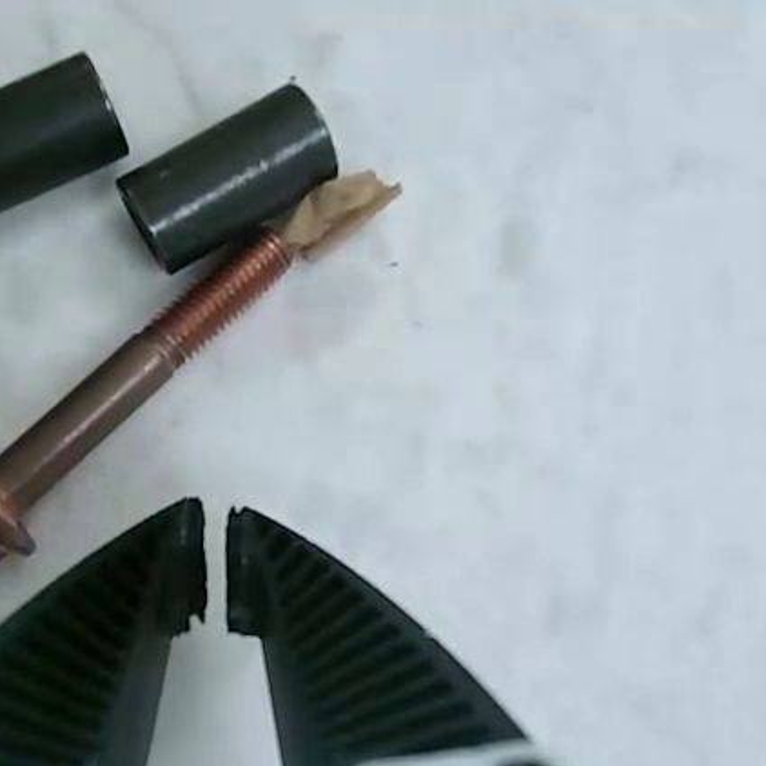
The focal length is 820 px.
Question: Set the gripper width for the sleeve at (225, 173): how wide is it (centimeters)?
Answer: 1.8 cm

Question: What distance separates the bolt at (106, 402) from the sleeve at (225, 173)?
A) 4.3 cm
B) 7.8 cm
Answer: A

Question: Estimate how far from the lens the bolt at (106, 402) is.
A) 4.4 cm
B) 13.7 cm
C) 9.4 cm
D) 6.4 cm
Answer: B

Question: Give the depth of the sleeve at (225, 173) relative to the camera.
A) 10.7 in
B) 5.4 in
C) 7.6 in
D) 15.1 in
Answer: B

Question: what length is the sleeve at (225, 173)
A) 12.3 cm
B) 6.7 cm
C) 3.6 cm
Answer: C

